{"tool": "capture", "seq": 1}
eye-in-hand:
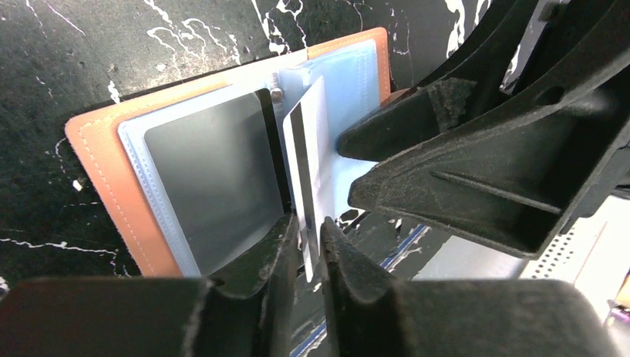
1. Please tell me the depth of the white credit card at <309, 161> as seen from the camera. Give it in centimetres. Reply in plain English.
That's 15.2 centimetres.
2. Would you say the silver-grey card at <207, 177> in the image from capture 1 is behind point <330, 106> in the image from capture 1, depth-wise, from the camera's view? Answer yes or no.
no
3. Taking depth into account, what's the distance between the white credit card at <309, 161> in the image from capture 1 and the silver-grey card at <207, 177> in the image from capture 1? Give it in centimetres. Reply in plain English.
Best guess: 4.5 centimetres.
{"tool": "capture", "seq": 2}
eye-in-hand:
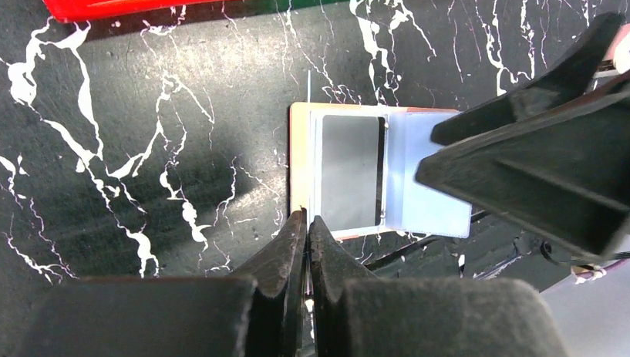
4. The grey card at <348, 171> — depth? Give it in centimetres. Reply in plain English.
Approximately 24.9 centimetres.
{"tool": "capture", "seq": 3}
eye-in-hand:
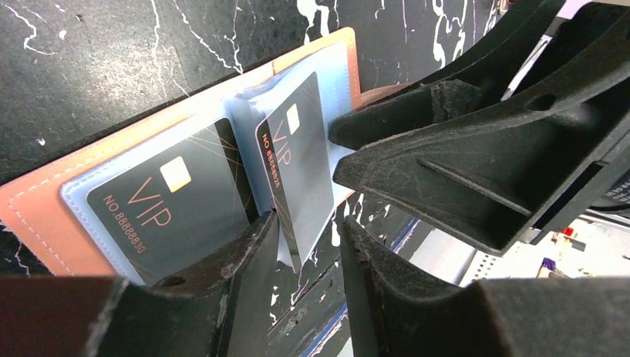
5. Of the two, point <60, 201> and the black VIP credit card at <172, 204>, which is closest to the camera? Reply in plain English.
Looks like point <60, 201>.
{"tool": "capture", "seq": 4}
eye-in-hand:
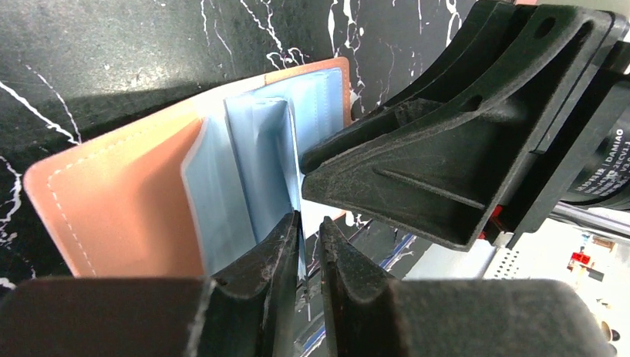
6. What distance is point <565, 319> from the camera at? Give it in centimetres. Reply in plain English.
It's about 3.1 centimetres away.
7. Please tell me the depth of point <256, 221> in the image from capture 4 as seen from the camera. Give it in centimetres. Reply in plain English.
15.9 centimetres from the camera.
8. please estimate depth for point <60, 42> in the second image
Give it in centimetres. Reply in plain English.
Somewhere near 17.6 centimetres.
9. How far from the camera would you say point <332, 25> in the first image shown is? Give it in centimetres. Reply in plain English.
About 16.4 centimetres.
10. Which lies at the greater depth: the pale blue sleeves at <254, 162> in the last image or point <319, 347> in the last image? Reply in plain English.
Point <319, 347> in the last image.
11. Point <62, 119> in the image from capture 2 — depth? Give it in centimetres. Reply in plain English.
18.1 centimetres.
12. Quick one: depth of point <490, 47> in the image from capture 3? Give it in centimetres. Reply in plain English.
I'd say 16.1 centimetres.
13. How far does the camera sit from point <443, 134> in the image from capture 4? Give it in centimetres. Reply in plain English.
Looks like 13.7 centimetres.
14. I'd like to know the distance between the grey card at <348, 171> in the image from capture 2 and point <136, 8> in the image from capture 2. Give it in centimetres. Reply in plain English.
~16.3 centimetres
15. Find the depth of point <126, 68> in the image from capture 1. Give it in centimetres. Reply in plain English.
The depth is 11.3 centimetres.
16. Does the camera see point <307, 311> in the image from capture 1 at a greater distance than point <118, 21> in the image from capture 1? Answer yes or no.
yes
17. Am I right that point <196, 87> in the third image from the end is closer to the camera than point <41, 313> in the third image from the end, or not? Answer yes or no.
no
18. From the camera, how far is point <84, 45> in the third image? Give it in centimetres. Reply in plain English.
Estimated at 9.0 centimetres.
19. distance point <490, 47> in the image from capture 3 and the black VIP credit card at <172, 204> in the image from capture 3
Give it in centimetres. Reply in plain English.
15.9 centimetres or so.
